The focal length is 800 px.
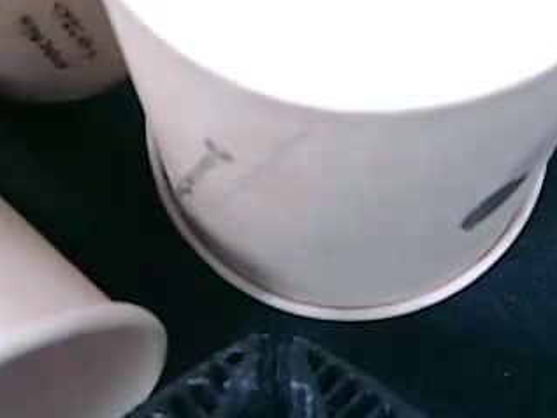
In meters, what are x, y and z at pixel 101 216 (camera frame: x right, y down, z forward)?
(-0.034, 0.002, 0.157)

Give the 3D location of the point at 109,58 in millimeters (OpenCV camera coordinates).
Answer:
(-30, -27, 147)

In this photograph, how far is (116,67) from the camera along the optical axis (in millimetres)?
153

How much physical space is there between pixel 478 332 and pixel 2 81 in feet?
0.322

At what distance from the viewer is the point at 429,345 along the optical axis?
5.82 inches

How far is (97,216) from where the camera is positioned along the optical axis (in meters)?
0.157

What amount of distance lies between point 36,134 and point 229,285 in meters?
0.048

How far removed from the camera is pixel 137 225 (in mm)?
156

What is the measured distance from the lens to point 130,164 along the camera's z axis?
0.158 m

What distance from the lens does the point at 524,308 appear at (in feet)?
0.486

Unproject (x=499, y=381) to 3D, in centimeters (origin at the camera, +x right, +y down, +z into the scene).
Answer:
(4.1, 3.2, 14.6)

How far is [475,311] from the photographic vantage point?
0.488 ft

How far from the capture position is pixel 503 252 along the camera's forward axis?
0.490 ft

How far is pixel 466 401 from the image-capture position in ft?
0.477

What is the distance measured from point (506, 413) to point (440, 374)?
0.014 meters
